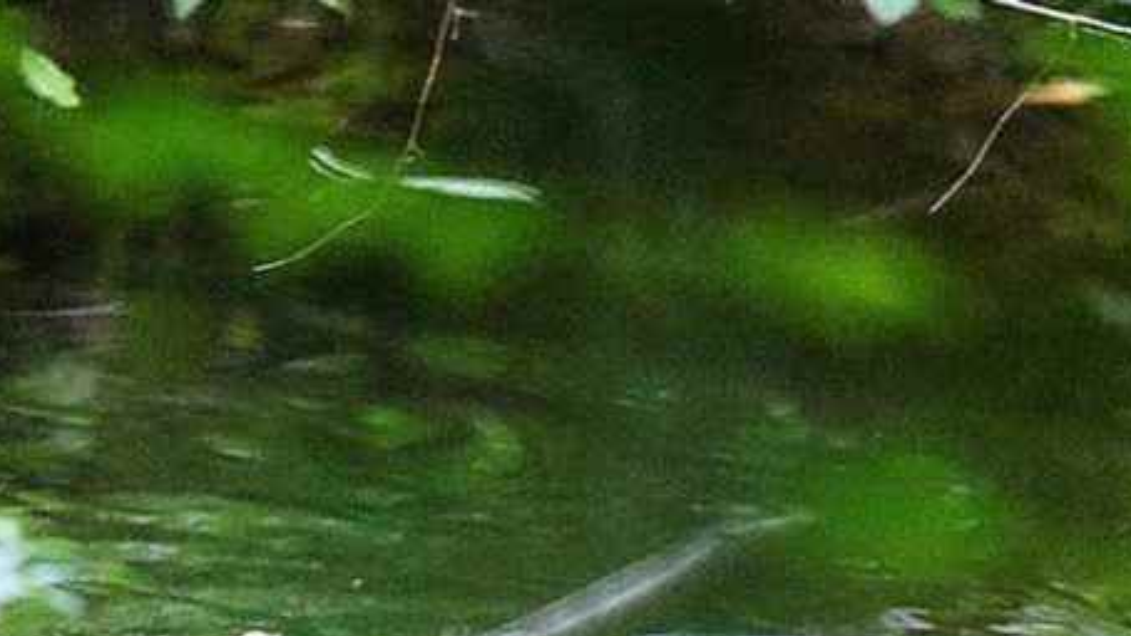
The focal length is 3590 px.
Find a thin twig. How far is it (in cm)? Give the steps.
Position in the image: (983, 150)
Endpoints: (933, 214), (1032, 85)
Apparent size = √((1032 − 933)² + (214 − 85)²) = 163 px
True size ≈ 11.5 cm
Distance = focal length × true size ÷ apparent size = 3590 × 11.5 ÷ 163 = 253.3 cm
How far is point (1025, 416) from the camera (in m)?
2.15
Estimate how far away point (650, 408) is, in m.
2.12
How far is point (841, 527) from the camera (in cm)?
206.5
